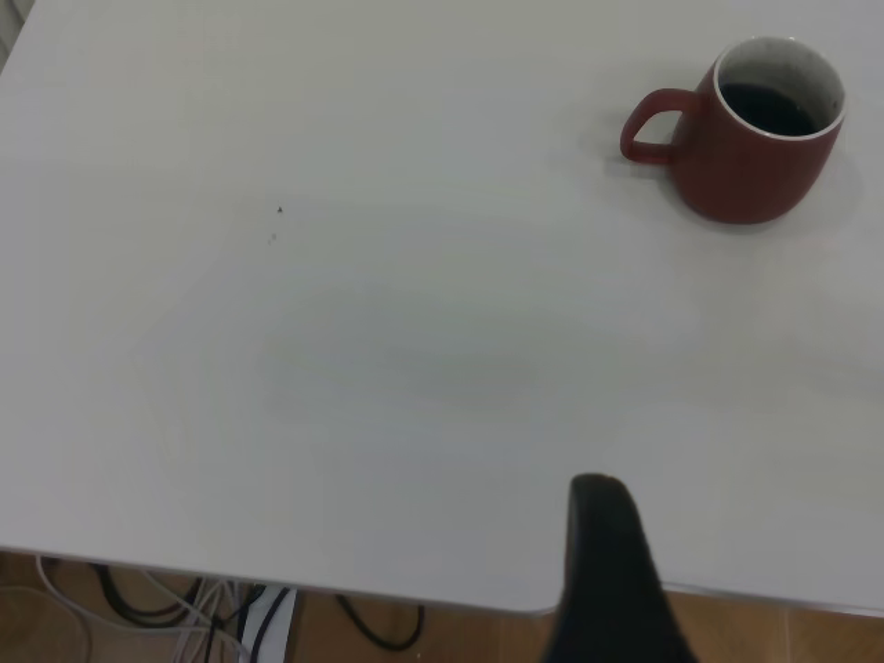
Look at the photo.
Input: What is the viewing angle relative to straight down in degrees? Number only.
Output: 26
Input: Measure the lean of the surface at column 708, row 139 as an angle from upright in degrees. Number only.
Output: 1
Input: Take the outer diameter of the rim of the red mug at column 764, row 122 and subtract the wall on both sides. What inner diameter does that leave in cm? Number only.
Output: 7.3
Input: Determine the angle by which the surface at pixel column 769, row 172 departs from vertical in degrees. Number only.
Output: 0
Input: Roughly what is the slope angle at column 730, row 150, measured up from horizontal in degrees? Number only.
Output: 89
